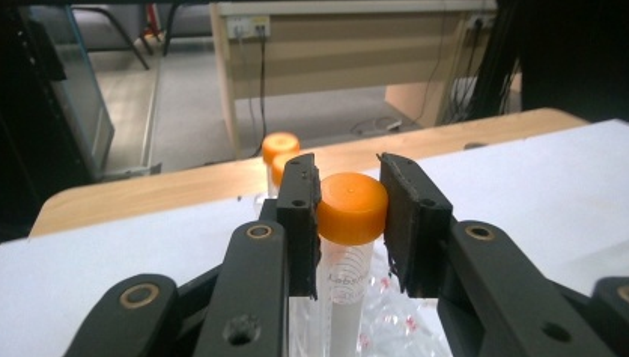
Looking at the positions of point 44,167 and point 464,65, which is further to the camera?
point 464,65

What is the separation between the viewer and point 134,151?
174.9 cm

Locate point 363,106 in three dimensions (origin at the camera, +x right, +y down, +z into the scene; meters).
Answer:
(0.344, -0.507, 2.297)

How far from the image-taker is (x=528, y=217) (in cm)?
31.8

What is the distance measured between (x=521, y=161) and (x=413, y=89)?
66.42 inches

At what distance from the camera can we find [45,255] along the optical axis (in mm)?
266

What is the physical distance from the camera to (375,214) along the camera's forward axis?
0.319 feet

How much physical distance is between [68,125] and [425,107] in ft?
5.563

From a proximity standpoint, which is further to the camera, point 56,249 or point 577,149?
point 577,149

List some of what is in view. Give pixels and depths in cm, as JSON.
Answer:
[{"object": "orange-capped tube", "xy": [351, 246], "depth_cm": 10.0}]

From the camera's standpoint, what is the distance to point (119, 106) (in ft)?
7.353

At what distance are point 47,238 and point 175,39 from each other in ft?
13.379

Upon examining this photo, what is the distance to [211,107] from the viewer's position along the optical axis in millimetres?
2260

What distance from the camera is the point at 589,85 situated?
1.093 m

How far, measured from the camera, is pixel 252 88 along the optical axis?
145.1cm

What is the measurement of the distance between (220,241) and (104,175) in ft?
4.912

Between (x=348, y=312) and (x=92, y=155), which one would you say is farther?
(x=92, y=155)

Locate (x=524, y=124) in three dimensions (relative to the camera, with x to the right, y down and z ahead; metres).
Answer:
(0.349, -0.090, 0.540)
